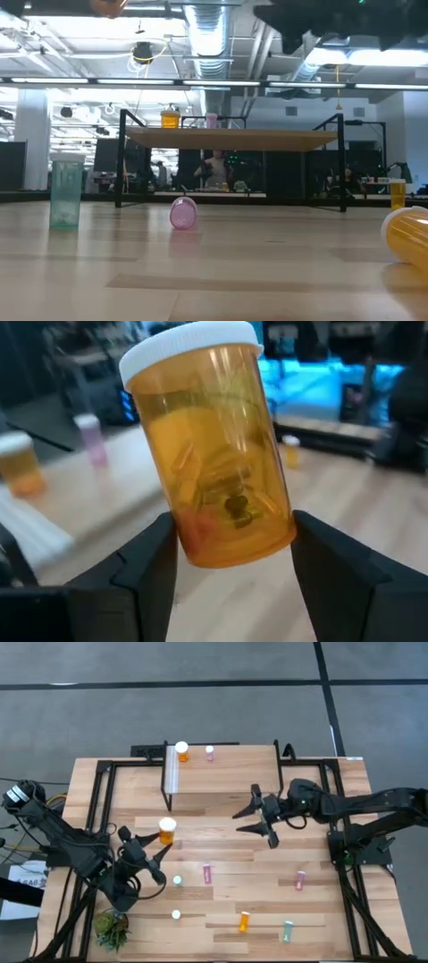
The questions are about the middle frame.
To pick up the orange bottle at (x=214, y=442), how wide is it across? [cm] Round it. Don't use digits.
four centimetres
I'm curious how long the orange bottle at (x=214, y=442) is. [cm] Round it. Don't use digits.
seven centimetres
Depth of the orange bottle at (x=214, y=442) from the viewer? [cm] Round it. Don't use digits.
nine centimetres
